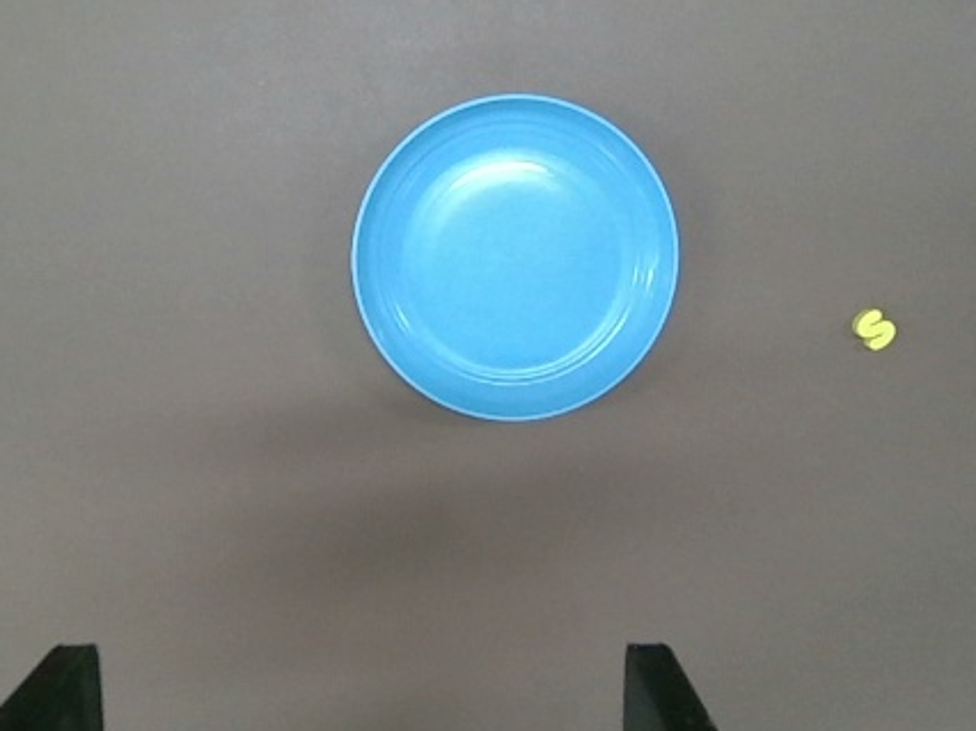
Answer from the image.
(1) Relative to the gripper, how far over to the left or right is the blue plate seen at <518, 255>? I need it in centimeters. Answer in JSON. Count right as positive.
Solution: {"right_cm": 7.0}
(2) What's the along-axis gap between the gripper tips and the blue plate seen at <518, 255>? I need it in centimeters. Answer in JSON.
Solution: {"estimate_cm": 40.0}
